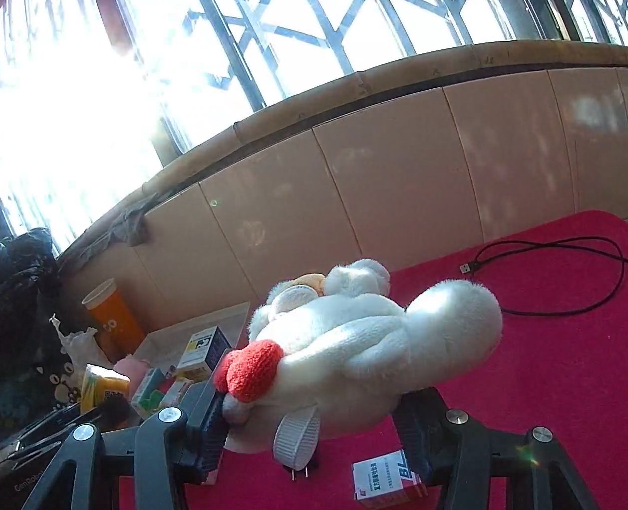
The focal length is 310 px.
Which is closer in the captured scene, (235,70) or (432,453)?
(432,453)

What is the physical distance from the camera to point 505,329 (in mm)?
274

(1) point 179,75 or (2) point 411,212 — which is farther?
(1) point 179,75

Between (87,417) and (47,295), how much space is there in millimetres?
667

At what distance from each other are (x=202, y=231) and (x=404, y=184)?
33.2cm

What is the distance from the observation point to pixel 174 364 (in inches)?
18.76

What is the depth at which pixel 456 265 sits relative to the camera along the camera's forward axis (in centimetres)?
42.1

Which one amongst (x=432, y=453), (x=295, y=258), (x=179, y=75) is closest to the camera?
(x=432, y=453)

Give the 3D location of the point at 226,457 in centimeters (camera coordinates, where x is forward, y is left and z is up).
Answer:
(26.8, 9.4, -21.5)

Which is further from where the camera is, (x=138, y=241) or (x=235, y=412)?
(x=138, y=241)

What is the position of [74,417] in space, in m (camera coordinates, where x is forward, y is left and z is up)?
(0.166, 0.196, -0.126)

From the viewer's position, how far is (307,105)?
43.4 cm

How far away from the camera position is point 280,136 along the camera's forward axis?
458 mm

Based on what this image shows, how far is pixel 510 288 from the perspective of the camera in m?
0.322

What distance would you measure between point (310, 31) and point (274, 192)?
0.416 metres

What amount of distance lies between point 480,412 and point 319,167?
36.7cm

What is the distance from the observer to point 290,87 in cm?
59.3

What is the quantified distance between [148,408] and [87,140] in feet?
2.395

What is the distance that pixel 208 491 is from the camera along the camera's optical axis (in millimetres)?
230

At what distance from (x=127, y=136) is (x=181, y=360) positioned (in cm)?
58.3

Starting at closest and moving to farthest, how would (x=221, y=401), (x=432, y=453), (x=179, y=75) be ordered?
(x=432, y=453), (x=221, y=401), (x=179, y=75)

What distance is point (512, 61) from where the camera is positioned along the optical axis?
35.1 centimetres

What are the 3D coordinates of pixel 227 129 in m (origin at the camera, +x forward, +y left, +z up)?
(0.457, 0.138, 0.205)
